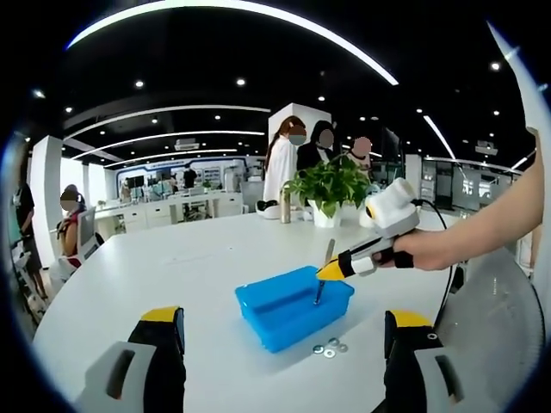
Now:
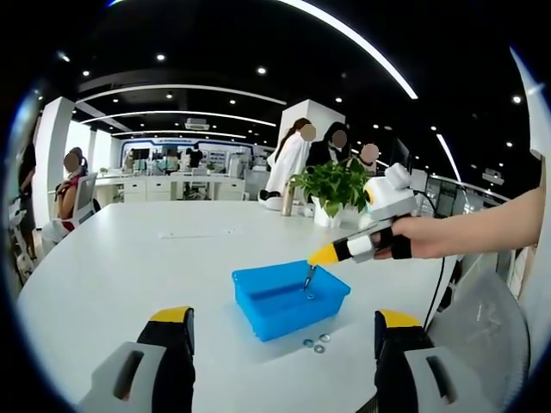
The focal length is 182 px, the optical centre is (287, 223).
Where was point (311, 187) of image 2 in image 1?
[305, 191]
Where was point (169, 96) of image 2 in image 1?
[154, 121]
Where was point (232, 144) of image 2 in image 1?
[225, 159]
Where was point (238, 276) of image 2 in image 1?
[241, 292]
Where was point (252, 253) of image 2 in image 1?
[255, 266]
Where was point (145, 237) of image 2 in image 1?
[150, 264]
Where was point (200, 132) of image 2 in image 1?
[190, 151]
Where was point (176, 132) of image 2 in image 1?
[167, 155]
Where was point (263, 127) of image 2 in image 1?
[252, 137]
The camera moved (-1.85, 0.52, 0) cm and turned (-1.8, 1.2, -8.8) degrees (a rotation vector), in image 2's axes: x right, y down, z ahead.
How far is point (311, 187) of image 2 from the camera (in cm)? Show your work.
Match in image 1: (305, 191)
Lens distortion: small
Corrected for the turn = (305, 191) rotated by (1.8, -1.2, 8.8) degrees = (306, 188)
Disparity in x = 306 - 311 = -5 px, too small to triangulate
Depth by eye ~ 78.1 cm
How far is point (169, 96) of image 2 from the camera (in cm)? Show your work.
Match in image 1: (154, 121)
Lens distortion: too large to triangulate
Depth by eye ~ 254.6 cm
